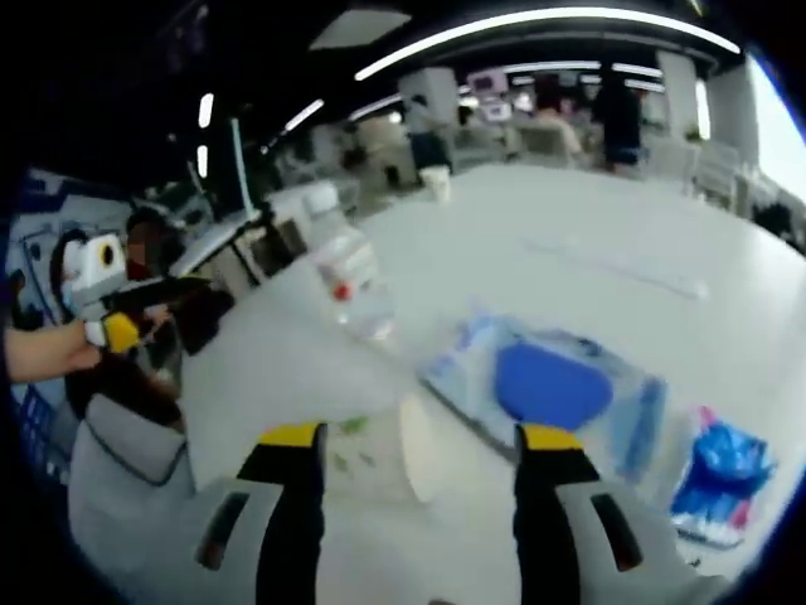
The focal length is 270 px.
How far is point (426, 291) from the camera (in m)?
0.357
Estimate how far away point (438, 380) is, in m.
0.230
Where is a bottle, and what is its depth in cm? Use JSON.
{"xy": [343, 252], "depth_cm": 23.4}
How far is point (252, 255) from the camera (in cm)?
150.9
